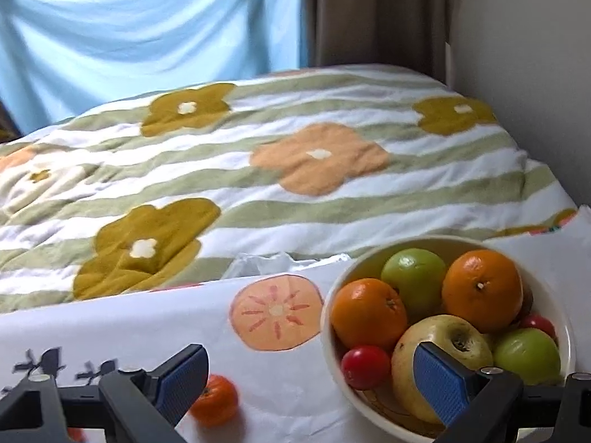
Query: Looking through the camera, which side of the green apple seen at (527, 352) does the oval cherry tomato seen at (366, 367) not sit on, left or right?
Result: right
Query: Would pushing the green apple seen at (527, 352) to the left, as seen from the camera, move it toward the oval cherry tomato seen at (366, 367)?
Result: yes
